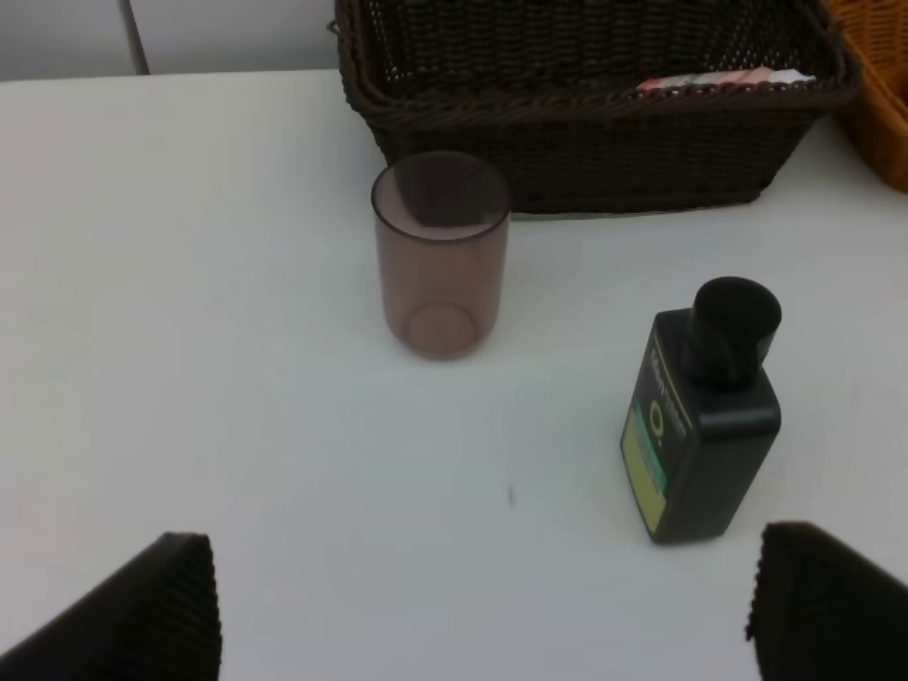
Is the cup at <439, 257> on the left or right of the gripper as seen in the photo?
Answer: Left, judging by the image.
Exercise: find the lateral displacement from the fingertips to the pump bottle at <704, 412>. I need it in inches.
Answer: It comes to 3.6 in right.
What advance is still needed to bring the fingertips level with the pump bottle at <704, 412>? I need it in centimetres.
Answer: 19.4 cm more.
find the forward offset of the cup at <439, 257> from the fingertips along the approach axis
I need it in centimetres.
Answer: Around 28.7 cm to go.
